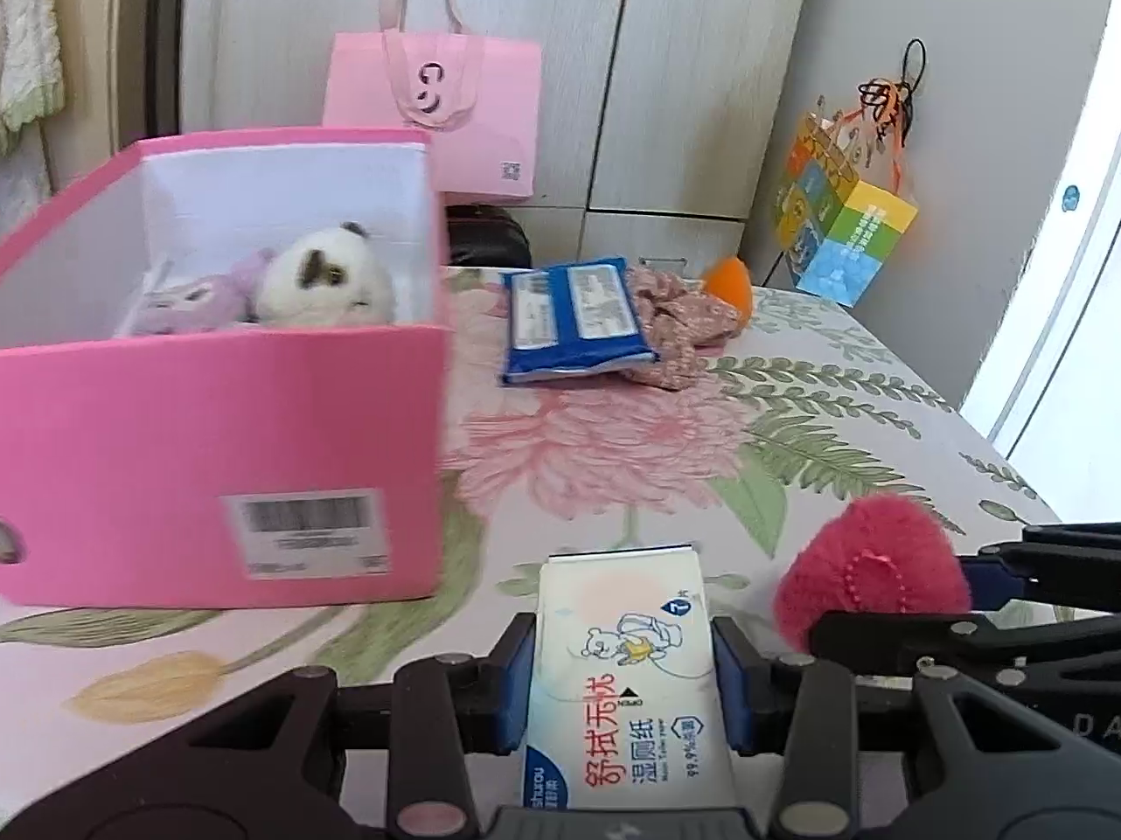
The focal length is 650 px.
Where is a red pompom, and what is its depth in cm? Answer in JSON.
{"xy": [873, 582], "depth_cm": 18.6}
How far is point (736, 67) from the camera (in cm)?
100.0
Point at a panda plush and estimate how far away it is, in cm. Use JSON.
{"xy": [323, 284], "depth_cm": 27.8}
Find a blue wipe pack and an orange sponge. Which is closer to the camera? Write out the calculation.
Blue wipe pack: pixel (573, 318), depth ≈ 36.9 cm
Orange sponge: pixel (729, 279), depth ≈ 42.8 cm
Compare the depths: 36.9 < 42.8
Answer: blue wipe pack
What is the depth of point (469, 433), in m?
0.310
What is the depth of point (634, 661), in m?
0.136
